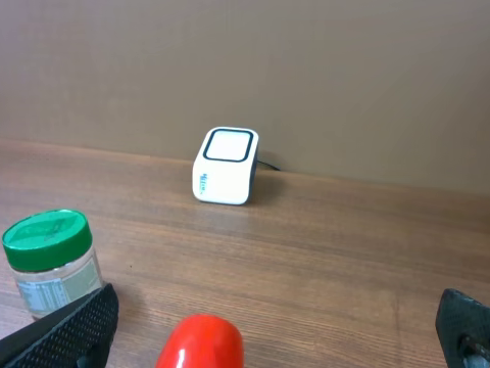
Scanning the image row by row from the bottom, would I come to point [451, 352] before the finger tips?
yes

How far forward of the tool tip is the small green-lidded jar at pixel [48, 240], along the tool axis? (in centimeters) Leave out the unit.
15.5

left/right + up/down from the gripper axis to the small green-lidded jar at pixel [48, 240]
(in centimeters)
19.1 to the left, then 8.6 down

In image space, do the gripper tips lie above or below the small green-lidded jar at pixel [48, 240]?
below

